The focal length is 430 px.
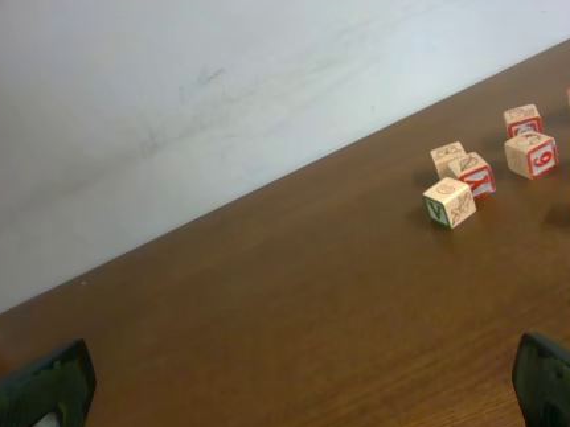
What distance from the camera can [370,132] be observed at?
62.4cm

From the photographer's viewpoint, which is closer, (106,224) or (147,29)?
(147,29)

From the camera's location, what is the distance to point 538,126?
0.41 metres

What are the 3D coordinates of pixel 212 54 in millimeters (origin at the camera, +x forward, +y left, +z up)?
(558, 94, 206)

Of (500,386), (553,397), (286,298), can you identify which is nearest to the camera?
(553,397)

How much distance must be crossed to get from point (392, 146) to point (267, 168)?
185 millimetres

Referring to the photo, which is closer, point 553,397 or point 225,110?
point 553,397

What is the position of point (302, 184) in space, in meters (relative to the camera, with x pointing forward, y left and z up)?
(0.587, -0.024, 0.040)

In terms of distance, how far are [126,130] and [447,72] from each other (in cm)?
45.4

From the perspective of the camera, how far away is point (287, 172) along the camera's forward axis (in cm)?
64.3

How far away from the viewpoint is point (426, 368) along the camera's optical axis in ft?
0.91

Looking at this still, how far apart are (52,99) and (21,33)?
3.23 inches

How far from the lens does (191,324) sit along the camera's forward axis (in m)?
0.44

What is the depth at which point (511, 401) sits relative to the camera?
235 mm

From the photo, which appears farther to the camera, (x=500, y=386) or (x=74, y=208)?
(x=74, y=208)

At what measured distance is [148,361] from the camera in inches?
16.53

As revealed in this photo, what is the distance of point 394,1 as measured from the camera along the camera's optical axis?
0.54 meters

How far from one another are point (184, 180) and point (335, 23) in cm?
30.3

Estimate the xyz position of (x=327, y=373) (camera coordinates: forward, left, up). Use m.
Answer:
(0.311, -0.031, -0.116)

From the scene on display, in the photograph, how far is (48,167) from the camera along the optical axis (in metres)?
0.61

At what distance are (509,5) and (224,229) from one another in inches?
19.28

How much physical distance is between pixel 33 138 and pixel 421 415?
582mm

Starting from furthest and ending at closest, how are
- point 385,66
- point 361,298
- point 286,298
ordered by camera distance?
point 385,66, point 286,298, point 361,298
